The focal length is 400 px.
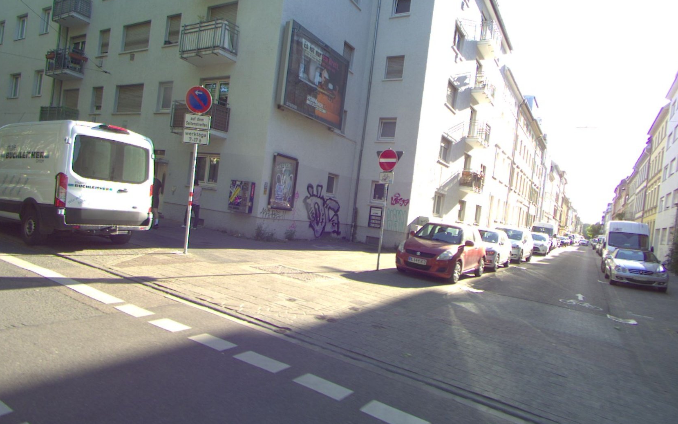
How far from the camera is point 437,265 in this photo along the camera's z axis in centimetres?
1012

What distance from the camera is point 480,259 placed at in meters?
12.1

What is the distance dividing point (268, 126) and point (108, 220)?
649 centimetres

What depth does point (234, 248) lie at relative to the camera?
11312 mm

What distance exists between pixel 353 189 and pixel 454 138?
6.63 metres

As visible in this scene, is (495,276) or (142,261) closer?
(142,261)

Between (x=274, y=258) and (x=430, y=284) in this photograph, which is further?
(x=274, y=258)

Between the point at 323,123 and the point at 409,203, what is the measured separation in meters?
4.88

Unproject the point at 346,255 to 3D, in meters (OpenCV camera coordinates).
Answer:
(0.26, 1.38, 13.40)

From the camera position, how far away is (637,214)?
53350mm

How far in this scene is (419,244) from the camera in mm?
10587

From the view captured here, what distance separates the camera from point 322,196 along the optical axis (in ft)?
54.9

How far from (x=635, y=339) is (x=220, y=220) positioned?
12419 millimetres

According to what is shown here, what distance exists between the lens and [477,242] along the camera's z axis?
11988mm

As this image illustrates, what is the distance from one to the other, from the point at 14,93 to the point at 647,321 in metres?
32.3

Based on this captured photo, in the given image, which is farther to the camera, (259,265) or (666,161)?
(666,161)

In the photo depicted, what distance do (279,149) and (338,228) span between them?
207 inches

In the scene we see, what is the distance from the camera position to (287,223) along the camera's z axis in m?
15.1

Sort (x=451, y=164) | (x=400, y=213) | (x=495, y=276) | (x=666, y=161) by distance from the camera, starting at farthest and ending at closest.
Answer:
(x=666, y=161) → (x=451, y=164) → (x=400, y=213) → (x=495, y=276)

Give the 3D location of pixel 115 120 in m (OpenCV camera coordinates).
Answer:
(-10.18, -4.00, 18.68)

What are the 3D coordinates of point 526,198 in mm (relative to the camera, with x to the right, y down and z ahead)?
(21817, -1530, 46184)

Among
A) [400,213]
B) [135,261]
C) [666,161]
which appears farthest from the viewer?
[666,161]

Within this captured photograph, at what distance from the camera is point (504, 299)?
898 centimetres
